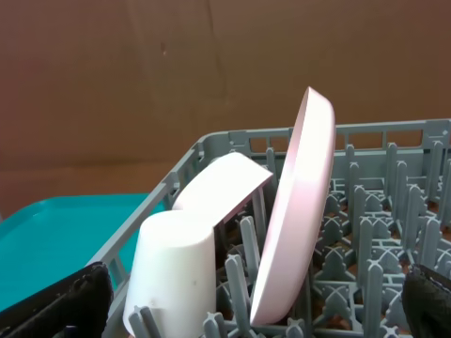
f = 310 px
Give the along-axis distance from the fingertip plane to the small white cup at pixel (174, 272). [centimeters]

About 9.5cm.

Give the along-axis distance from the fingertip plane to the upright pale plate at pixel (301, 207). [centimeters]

About 6.3cm.

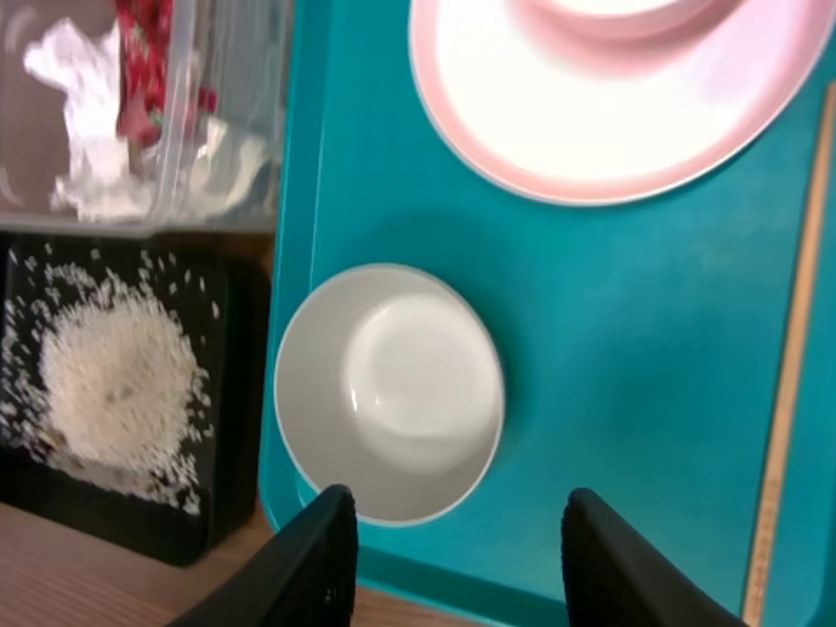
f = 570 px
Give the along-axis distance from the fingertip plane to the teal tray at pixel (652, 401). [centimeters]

About 15.1cm.

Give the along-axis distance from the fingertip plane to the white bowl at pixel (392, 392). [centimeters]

About 19.1cm.

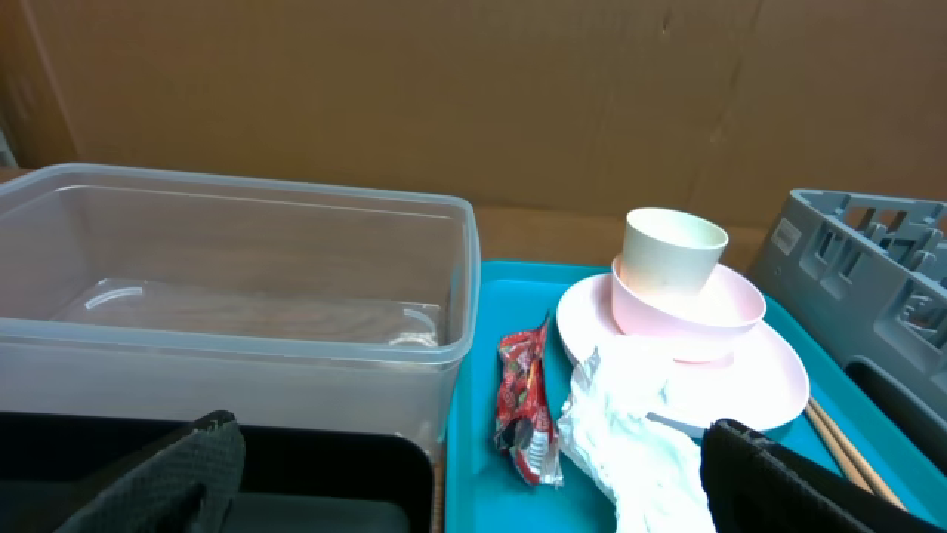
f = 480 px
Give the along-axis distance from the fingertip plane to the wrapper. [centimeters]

About 15.1cm.

